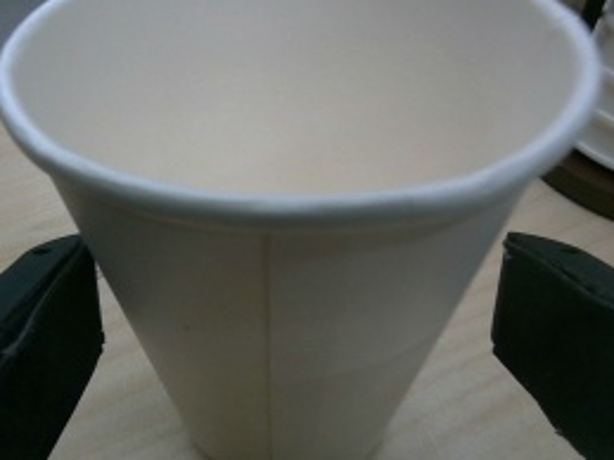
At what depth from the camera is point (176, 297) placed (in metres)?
0.06

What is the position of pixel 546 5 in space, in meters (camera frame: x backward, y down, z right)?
(-0.084, -0.035, 0.037)

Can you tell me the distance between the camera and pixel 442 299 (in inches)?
2.87

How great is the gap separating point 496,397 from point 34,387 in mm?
127

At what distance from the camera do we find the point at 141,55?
0.11m

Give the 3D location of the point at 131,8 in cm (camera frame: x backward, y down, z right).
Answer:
(-10.2, -4.6, -3.6)

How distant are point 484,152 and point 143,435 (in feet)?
0.36

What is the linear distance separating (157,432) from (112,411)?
0.049 ft

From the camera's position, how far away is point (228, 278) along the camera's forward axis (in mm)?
60

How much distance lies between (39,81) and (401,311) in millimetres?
67

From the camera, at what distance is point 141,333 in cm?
7.5

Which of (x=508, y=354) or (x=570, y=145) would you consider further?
(x=508, y=354)

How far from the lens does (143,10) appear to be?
0.343 feet

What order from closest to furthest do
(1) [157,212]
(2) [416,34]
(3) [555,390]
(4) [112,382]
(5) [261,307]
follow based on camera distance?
(1) [157,212] < (5) [261,307] < (3) [555,390] < (2) [416,34] < (4) [112,382]

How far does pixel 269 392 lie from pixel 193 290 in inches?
0.73

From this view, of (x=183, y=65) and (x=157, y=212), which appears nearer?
(x=157, y=212)

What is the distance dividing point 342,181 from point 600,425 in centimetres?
7.7

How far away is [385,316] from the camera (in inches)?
2.71

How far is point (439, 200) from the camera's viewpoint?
0.166 feet

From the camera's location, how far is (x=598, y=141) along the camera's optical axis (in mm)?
211

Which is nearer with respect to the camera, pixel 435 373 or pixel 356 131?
pixel 356 131

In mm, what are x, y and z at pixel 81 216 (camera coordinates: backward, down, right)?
(-61, -2, -28)

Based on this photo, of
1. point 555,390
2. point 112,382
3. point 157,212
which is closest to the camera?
point 157,212
